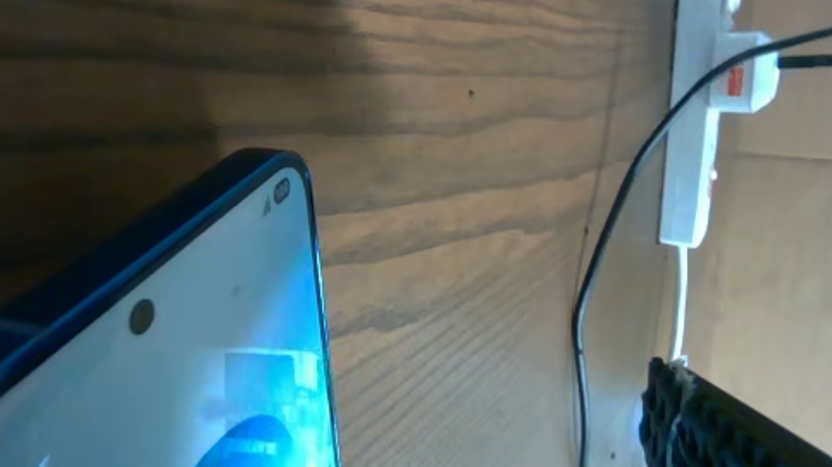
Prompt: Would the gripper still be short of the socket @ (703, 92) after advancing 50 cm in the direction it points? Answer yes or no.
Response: no

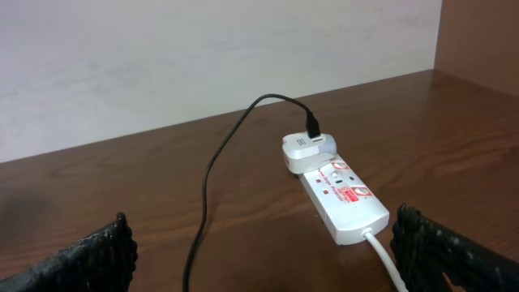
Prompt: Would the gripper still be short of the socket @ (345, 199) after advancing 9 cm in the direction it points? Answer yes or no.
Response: yes

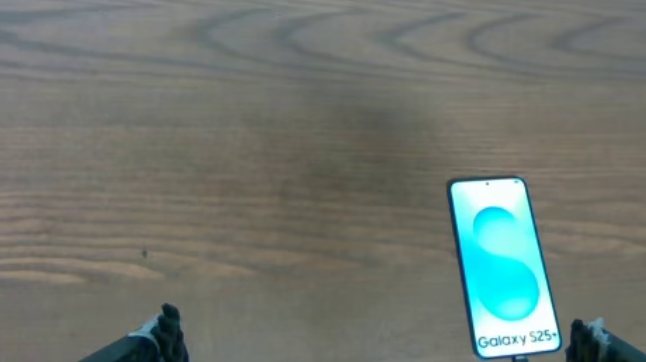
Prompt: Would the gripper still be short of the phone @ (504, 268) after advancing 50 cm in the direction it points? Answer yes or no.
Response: no

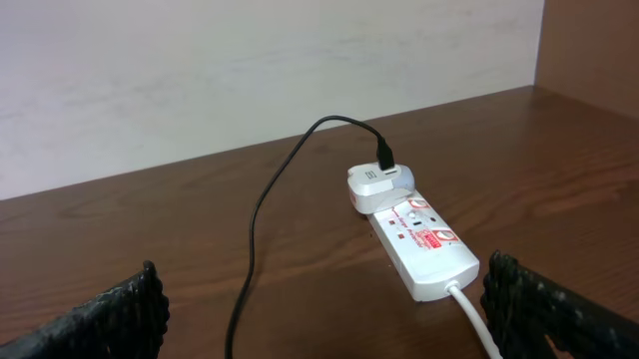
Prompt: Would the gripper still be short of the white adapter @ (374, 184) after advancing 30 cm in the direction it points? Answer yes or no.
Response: no

